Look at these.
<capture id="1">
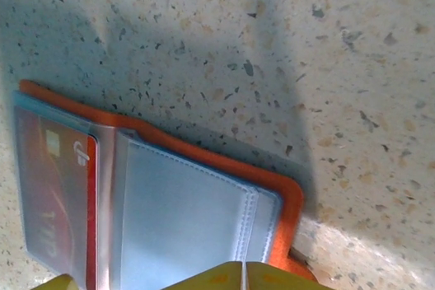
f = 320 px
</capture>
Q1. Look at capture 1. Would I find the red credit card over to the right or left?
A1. Left

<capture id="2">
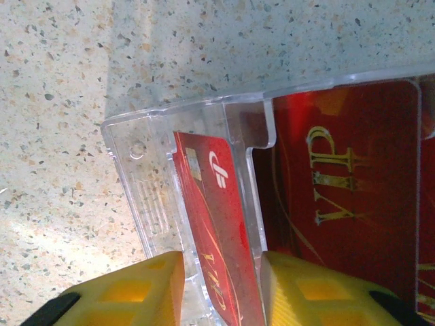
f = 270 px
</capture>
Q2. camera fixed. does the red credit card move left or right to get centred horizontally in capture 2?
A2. Left

